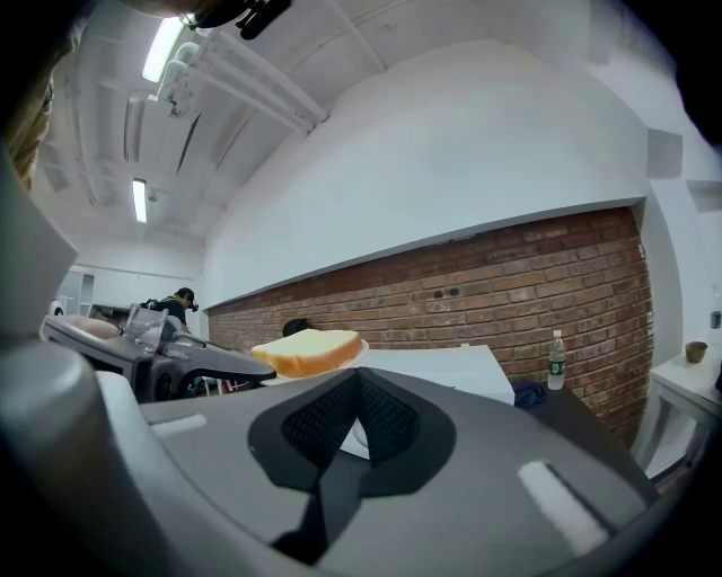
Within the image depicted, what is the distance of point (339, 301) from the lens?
1.040 m

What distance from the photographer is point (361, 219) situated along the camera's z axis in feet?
2.731

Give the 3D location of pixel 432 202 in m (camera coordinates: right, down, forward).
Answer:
(0.305, -0.356, 0.645)

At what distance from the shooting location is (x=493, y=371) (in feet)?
0.896

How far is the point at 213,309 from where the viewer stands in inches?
108.97

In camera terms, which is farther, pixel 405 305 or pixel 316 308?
pixel 316 308

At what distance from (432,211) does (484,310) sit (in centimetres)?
47.2

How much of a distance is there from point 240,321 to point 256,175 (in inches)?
75.11

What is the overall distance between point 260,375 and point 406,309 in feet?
2.437

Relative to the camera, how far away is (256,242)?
1.471 m

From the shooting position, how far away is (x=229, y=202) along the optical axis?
7.657ft

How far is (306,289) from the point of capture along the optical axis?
1214 millimetres

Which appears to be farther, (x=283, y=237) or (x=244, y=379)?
(x=283, y=237)

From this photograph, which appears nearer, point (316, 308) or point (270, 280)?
point (316, 308)

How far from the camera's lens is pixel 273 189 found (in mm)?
1420

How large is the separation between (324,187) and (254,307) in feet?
4.685

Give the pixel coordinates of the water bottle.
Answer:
(556, 361)

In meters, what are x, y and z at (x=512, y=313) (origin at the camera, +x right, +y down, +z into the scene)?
(0.625, 0.112, 0.557)
